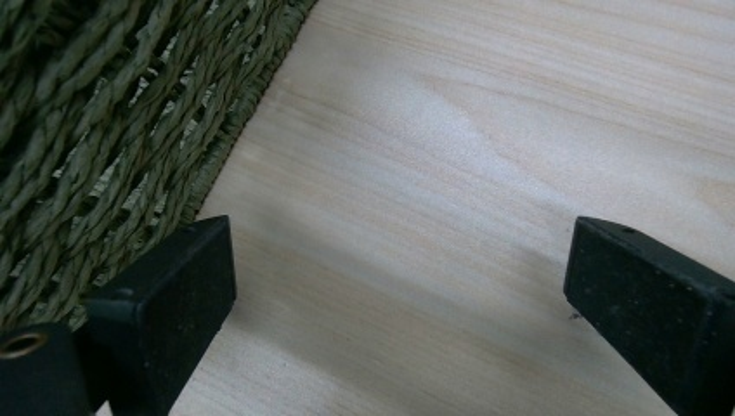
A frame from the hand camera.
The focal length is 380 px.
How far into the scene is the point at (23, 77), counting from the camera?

about 6.9 cm

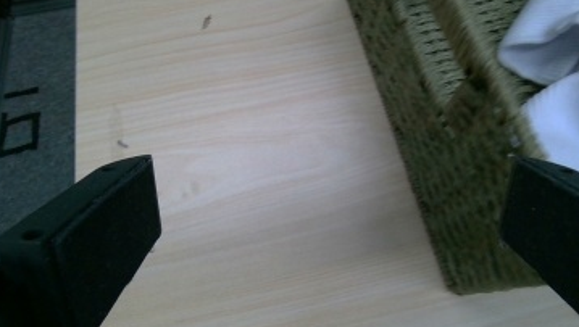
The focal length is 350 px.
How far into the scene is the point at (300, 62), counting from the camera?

about 28.2 cm

